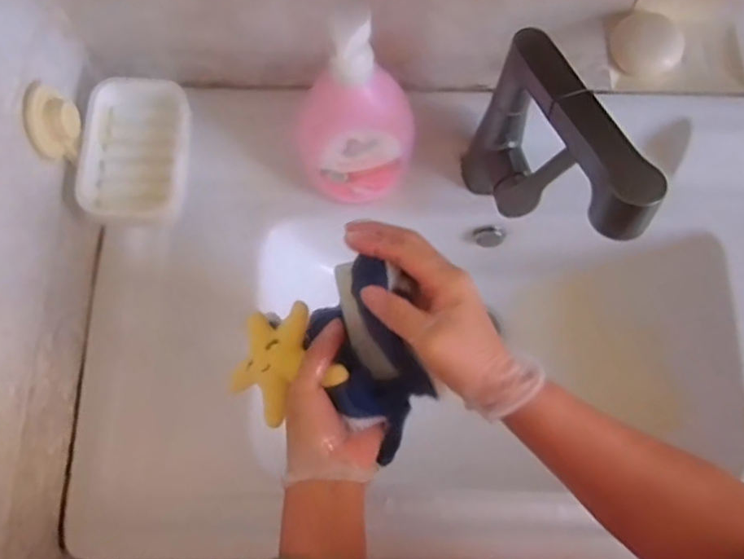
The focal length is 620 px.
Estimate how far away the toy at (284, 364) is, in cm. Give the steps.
Endpoints: (300, 301), (271, 428)
Actual size ≈ 9.8 cm
Apparent size = sqrt((300 - 271)^2 + (428 - 301)^2) = 130 px
Distance = focal length * actual size / apparent size = 620 * 9.8 / 130 = 46.7 cm
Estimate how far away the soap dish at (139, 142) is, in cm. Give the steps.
Endpoints: (132, 77), (132, 224)
Actual size ≈ 13.4 cm
Apparent size = 224 - 77 = 147 px
Distance = focal length * actual size / apparent size = 620 * 13.4 / 147 = 56.5 cm
